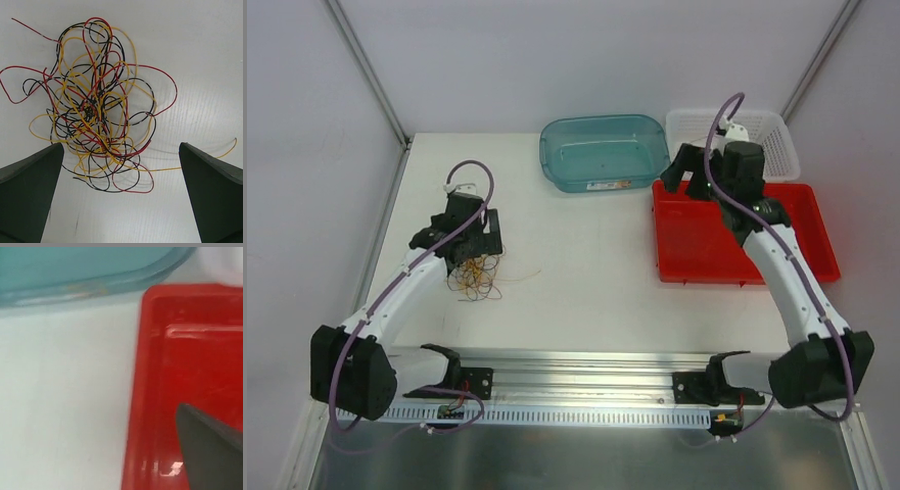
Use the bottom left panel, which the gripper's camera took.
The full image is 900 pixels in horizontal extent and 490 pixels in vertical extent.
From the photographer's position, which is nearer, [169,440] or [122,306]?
[169,440]

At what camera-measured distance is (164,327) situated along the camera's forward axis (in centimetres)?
40.1

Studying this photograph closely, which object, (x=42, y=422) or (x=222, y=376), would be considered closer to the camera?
(x=222, y=376)

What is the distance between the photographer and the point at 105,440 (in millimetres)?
405

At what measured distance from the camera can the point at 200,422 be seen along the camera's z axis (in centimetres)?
12.4

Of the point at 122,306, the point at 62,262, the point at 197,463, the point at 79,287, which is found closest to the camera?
the point at 197,463

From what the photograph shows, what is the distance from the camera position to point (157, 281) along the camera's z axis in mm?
377

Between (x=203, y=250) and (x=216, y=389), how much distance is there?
15.2 cm

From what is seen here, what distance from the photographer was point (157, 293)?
351 mm

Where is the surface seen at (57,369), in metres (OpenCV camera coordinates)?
(-0.086, 0.001, 0.441)

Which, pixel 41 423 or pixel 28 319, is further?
pixel 28 319

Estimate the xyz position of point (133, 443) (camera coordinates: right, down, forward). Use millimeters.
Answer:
(11, 72, 323)

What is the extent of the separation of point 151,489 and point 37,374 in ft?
0.679

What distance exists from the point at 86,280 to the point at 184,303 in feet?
0.361

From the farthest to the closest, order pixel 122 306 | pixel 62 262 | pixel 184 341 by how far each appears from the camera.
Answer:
pixel 62 262
pixel 122 306
pixel 184 341

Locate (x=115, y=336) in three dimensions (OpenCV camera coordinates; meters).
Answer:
(-0.009, -0.042, 0.435)

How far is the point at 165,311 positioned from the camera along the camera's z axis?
1.219 ft

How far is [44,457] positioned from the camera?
41.6 centimetres

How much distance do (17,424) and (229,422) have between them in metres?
0.264

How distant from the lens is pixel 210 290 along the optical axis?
34.1cm

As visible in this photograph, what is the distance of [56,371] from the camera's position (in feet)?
1.443

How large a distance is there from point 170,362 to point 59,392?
0.481ft
